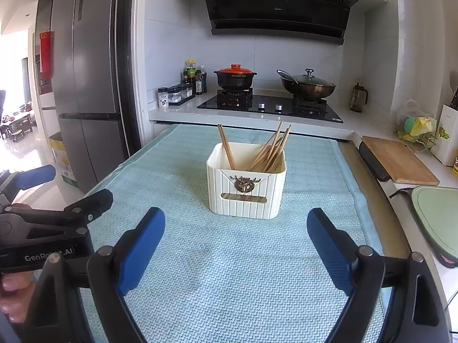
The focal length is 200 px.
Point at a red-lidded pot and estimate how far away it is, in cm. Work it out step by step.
Location: (235, 78)
Edges: (217, 77), (253, 77)
Apparent size = 253 - 217 = 36 px
True size ≈ 20.5 cm
Depth = focal length * true size / apparent size = 200 * 20.5 / 36 = 113.9 cm
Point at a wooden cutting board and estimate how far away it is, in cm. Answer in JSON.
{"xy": [405, 168], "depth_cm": 47.2}
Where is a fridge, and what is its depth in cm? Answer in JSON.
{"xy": [93, 127], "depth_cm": 108.9}
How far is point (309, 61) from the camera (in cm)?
123.5
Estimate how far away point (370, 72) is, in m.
1.010
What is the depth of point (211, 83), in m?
1.461
